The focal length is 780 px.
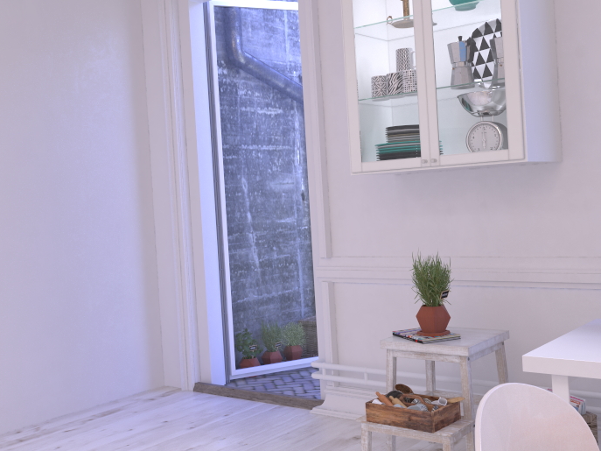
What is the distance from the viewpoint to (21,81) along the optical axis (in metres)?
4.19

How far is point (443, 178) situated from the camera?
3.67 metres

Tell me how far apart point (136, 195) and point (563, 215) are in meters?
2.61

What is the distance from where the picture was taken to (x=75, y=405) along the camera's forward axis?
443 centimetres

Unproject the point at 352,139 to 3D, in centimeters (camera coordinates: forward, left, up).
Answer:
(350, -24, 39)

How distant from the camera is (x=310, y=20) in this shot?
406cm

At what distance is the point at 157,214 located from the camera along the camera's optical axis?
490 cm

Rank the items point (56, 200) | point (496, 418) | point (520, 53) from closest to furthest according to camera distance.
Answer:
point (496, 418), point (520, 53), point (56, 200)

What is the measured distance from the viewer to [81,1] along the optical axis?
452cm

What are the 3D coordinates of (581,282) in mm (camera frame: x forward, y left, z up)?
(3294, -1177, -238)

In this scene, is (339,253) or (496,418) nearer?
(496,418)

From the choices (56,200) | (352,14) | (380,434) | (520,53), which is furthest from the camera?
(56,200)

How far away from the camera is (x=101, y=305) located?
15.0ft

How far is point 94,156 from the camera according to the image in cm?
457

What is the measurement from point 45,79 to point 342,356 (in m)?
2.25

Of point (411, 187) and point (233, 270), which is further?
point (233, 270)

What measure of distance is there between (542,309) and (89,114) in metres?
2.76

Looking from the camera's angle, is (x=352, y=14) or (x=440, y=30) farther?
(x=352, y=14)

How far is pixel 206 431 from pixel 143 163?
5.87ft

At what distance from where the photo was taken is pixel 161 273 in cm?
492

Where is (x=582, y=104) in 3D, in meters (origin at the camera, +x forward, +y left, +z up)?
(3.26, -1.18, 0.50)

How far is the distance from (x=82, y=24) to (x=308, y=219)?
1880 millimetres

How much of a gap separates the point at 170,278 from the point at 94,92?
4.05 feet
